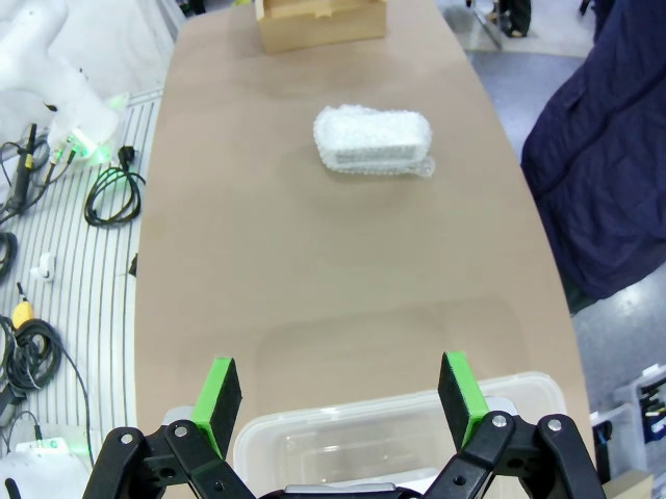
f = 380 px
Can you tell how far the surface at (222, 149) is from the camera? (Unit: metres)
0.58
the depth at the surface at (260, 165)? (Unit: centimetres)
56
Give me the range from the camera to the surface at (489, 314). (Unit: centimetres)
45
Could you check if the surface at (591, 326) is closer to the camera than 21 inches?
No.
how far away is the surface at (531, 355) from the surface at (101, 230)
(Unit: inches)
32
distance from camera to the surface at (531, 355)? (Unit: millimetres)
429
